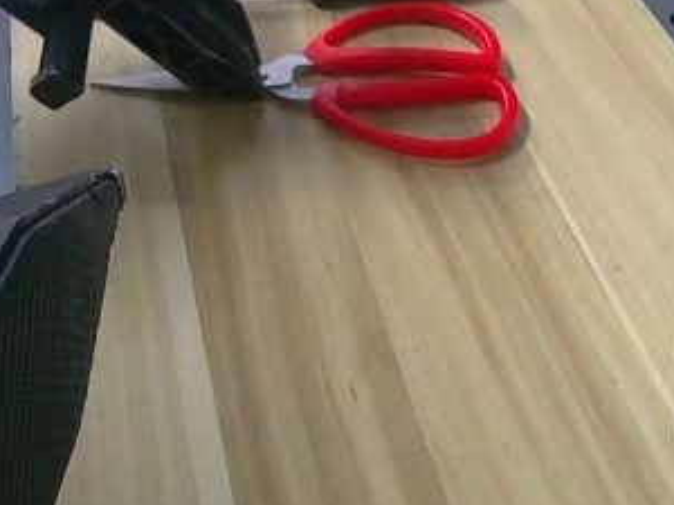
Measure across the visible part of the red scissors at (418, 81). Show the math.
Real span ≈ 9.9 cm
Edges: (263, 81), (508, 81)
Span in pixels = 508 − 263 = 245 px
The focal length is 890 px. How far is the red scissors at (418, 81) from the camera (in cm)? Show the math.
Depth = focal length × real span / span in pixels = 890 × 9.9 / 245 = 36.0 cm
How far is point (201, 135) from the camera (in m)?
0.33
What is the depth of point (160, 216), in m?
0.30
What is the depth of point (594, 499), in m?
0.25
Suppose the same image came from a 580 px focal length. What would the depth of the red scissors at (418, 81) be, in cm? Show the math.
Depth = focal length × real span / span in pixels = 580 × 9.9 / 245 = 23.4 cm
